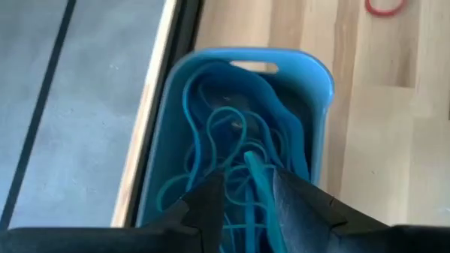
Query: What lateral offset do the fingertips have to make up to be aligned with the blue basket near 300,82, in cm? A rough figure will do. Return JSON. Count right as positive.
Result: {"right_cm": 4}
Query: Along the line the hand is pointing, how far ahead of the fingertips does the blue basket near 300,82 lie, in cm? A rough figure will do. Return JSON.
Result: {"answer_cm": 6}
